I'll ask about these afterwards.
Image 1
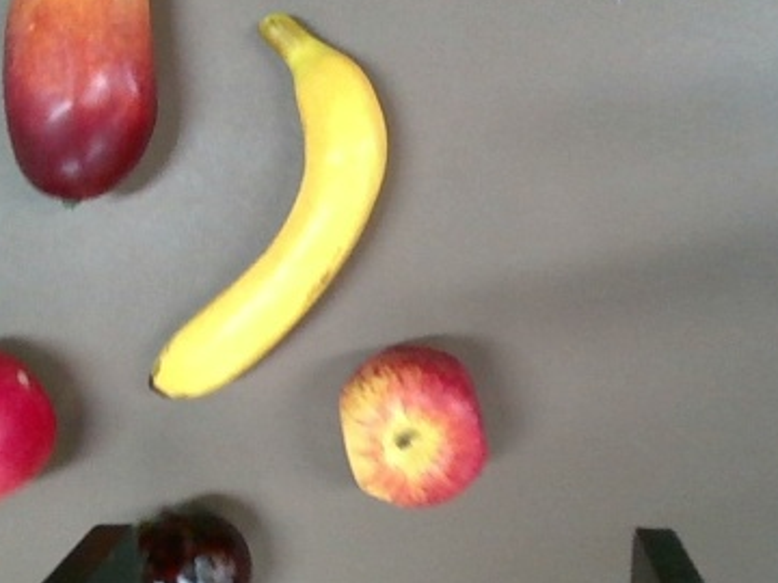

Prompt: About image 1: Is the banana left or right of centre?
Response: Left.

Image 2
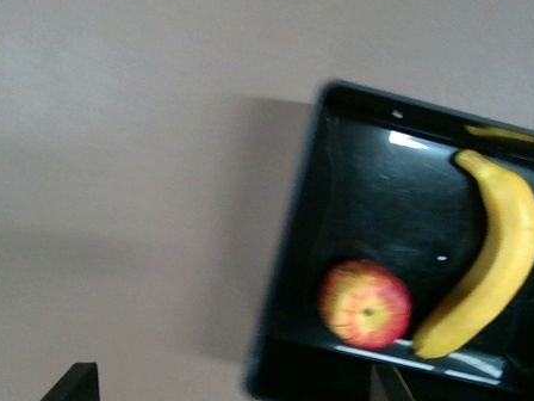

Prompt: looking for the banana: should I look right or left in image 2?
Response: Right.

